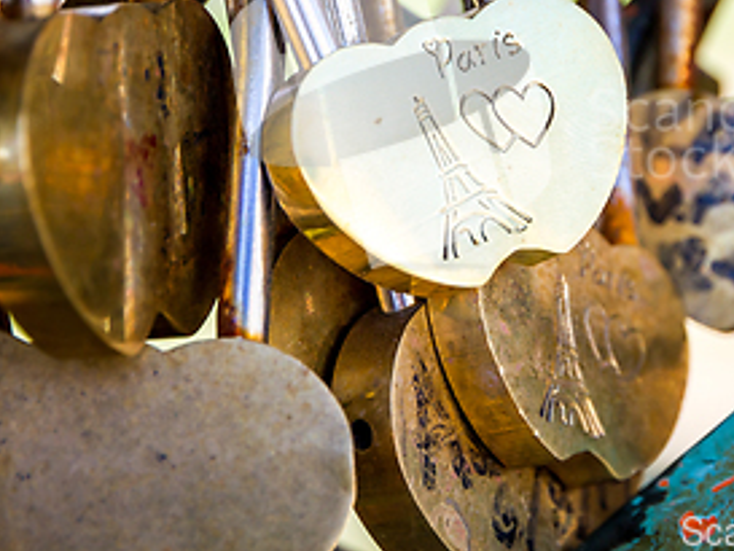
Measure longest side of the engraved eiffel tower at (568, 374). Answer: 2.0cm
the depth at the engraved eiffel tower at (568, 374)? Answer: 23.2cm
